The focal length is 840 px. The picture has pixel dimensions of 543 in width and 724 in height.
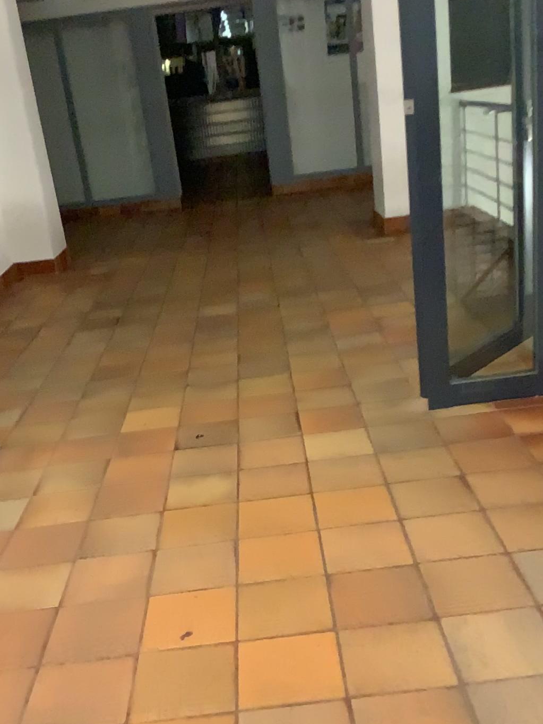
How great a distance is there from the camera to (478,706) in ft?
5.90

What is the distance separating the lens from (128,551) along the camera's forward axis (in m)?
2.60

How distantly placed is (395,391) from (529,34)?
4.82ft

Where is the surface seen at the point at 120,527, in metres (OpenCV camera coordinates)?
(-0.50, 0.54, 2.75)

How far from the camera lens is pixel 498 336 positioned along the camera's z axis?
4.04 m

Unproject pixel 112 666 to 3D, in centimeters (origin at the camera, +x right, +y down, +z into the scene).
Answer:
(-40, 76, 207)

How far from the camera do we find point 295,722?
5.93 feet

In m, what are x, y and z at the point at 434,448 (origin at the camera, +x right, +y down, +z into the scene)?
(0.59, 0.31, 3.03)

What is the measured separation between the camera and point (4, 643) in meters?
2.21

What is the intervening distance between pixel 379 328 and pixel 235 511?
197 centimetres

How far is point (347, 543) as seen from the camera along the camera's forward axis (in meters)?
2.49

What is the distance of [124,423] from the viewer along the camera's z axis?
142 inches

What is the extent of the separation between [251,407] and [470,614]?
1.70 meters

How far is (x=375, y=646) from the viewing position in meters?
2.03

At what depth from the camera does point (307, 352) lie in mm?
4243

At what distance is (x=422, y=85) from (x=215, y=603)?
194 cm
